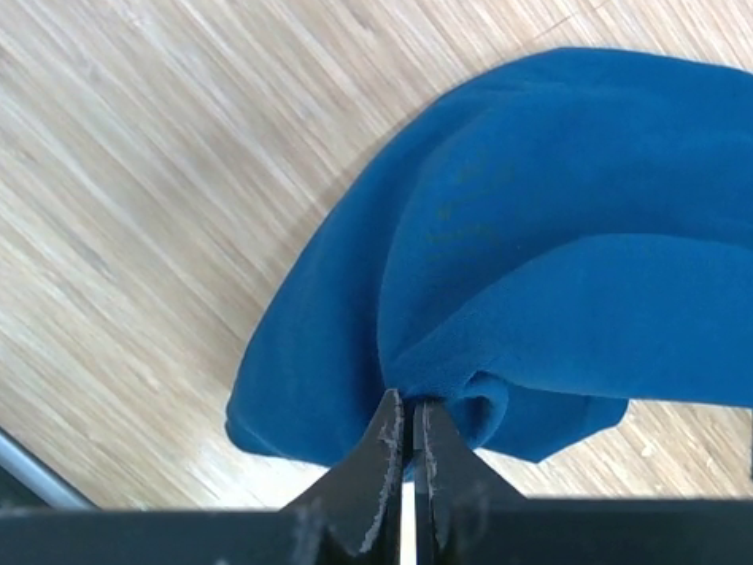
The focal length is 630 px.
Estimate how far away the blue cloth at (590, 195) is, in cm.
32.7
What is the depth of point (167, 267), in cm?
27.9
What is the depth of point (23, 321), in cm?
26.6
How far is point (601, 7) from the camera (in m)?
0.322
